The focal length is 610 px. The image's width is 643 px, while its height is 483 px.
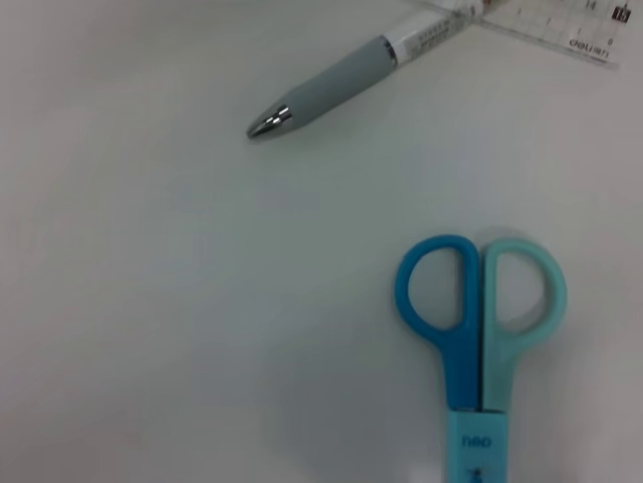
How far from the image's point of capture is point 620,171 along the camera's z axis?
19.8cm

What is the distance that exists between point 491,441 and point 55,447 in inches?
5.42

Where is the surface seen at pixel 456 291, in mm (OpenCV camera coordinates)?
(41, 15, 195)

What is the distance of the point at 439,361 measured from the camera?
19.4 centimetres

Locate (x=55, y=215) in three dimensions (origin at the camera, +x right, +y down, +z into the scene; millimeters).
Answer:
(-93, -9, 209)

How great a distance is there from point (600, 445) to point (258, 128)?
0.146m

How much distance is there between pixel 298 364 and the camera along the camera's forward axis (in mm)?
196

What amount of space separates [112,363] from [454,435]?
0.366 feet

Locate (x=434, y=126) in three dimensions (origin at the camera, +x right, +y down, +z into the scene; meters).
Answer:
(0.036, -0.039, 0.204)

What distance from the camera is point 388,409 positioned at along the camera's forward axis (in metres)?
0.192

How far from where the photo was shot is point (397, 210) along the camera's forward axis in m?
0.201

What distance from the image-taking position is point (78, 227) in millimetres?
208

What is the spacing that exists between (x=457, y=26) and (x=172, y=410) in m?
0.157

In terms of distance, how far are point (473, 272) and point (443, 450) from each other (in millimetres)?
56

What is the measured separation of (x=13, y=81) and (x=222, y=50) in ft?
0.246

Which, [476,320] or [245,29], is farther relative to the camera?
[245,29]

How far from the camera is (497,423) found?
7.27 inches

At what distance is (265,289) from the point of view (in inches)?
7.89

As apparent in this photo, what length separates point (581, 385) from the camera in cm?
19.0
